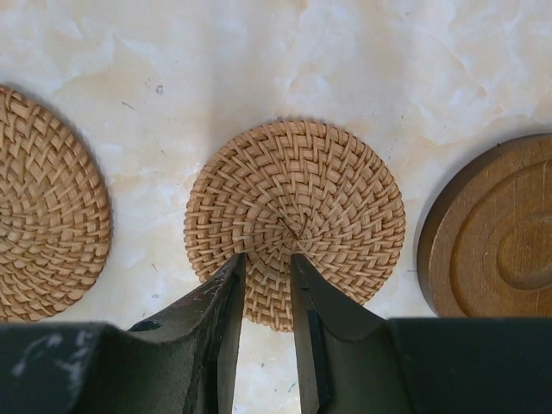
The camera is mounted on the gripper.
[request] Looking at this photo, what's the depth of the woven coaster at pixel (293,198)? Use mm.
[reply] 146 mm
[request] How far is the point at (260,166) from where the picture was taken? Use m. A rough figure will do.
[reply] 0.14 m
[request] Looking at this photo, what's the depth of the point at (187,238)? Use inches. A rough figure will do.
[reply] 6 in
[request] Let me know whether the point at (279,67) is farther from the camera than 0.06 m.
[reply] yep
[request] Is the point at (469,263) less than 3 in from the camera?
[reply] nope
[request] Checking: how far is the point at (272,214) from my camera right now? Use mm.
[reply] 147 mm
